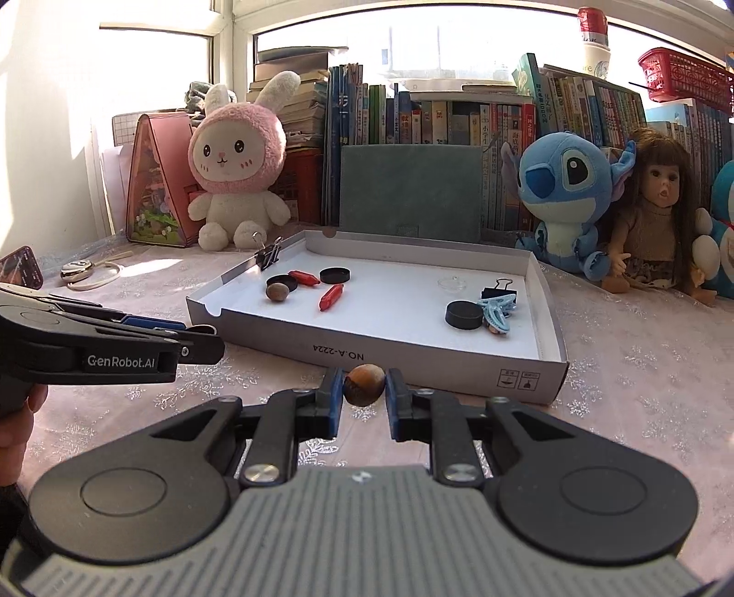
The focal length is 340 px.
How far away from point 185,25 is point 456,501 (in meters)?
1.000

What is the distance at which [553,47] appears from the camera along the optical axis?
0.514 metres

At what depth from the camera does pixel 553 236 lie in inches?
15.79

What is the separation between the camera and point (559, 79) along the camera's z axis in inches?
16.93

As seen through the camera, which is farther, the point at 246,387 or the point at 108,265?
the point at 108,265

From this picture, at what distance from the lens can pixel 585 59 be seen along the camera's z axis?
444 mm

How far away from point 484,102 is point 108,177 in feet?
2.382

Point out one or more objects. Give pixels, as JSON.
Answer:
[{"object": "brown nut", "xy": [364, 383]}]

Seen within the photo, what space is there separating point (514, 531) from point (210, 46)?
107.4 cm

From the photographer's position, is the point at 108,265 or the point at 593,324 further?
the point at 108,265

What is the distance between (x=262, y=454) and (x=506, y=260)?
381 mm

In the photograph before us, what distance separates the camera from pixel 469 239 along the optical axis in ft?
1.554

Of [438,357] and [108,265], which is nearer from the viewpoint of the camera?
[438,357]

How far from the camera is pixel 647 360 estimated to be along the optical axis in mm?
223

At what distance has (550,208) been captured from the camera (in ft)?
1.246

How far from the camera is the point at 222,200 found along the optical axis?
500 millimetres

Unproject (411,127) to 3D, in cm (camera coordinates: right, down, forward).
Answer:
(8.2, -27.8, 52.8)

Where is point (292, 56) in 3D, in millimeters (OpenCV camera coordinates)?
(-131, -443, 524)
